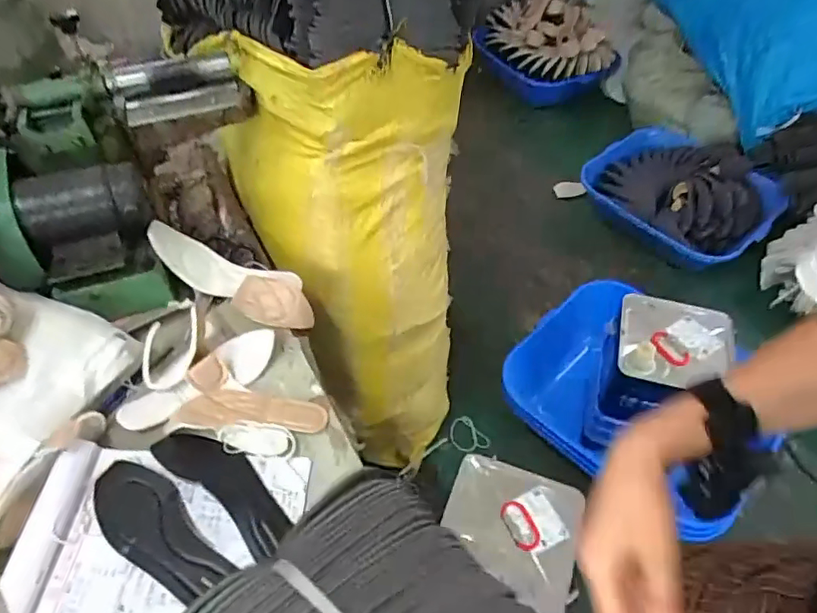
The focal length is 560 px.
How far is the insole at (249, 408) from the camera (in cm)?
74.5
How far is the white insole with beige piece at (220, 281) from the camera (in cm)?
86.5
